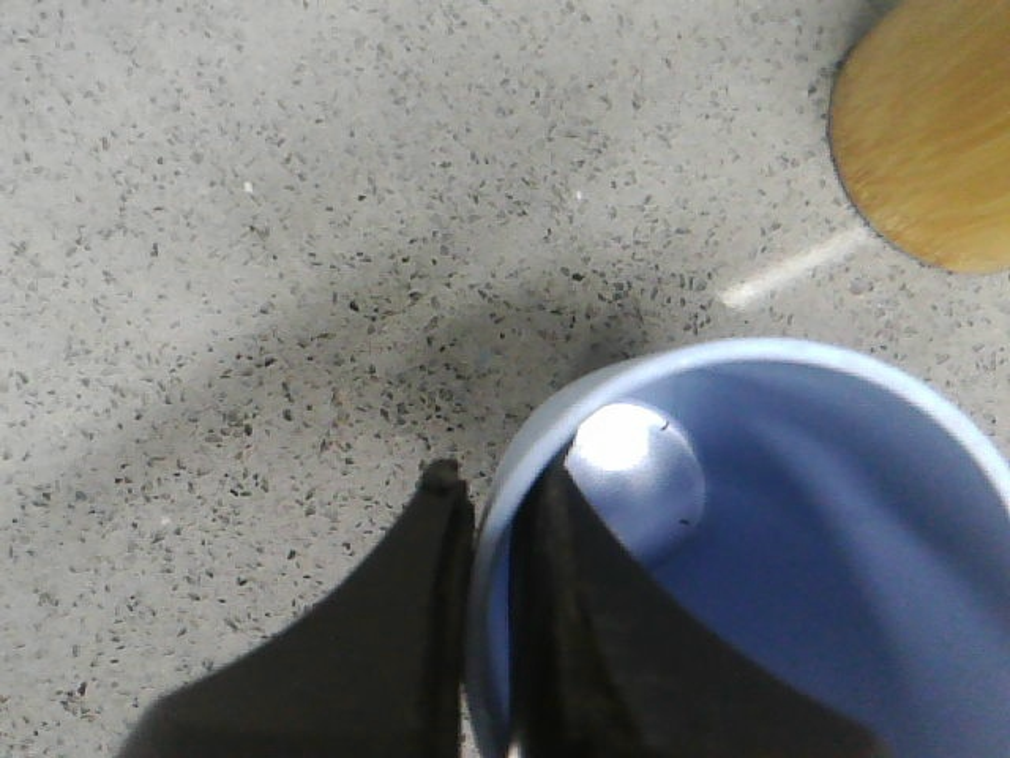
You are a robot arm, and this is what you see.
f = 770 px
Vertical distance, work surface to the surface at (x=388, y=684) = 14.2 centimetres
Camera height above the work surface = 20.8 centimetres
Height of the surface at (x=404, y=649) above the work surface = 13.6 centimetres
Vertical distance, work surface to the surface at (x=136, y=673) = 0.0 centimetres
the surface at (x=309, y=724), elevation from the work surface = 14.8 centimetres
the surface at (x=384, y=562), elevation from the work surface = 11.7 centimetres
